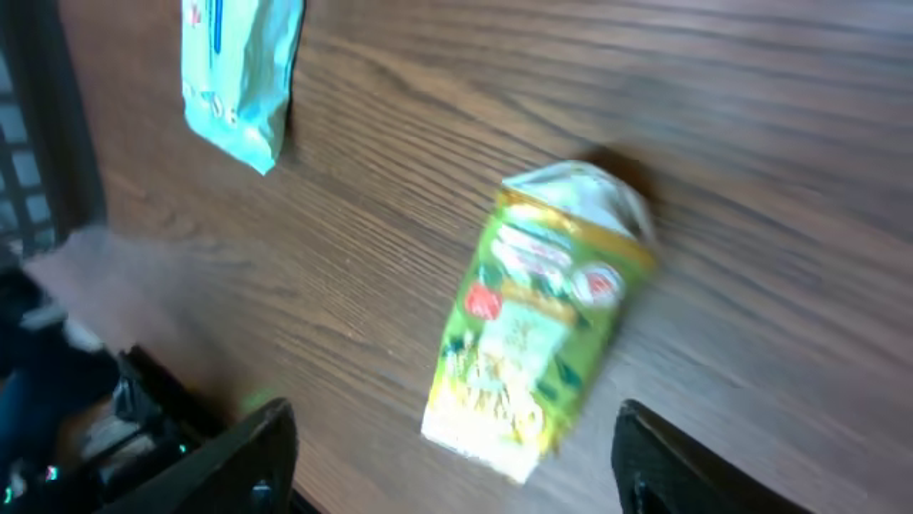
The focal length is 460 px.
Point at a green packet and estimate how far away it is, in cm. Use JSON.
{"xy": [562, 261], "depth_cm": 14.3}
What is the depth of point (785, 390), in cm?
16.8
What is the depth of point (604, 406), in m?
0.211
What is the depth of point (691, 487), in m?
0.065
